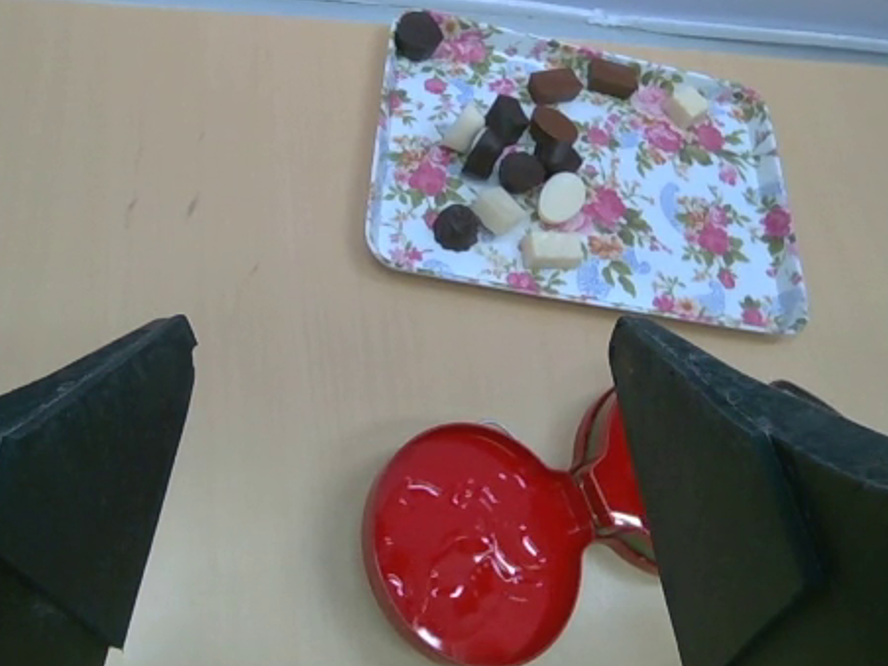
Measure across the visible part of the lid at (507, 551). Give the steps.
Real size: about 10.7 cm
Opposite edges: (482, 426), (529, 659)
Size in pixels = sqrt((529 - 482)^2 + (659 - 426)^2) = 238 px
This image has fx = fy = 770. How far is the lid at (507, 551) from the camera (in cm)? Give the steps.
Distance from the camera = focal length * real size / size in pixels = 770 * 10.7 / 238 = 34.6 cm
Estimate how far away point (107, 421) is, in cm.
11.0
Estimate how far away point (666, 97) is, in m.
0.58
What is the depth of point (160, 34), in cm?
50.0
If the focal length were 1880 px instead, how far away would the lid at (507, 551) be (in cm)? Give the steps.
Distance from the camera = focal length * real size / size in pixels = 1880 * 10.7 / 238 = 84.5 cm
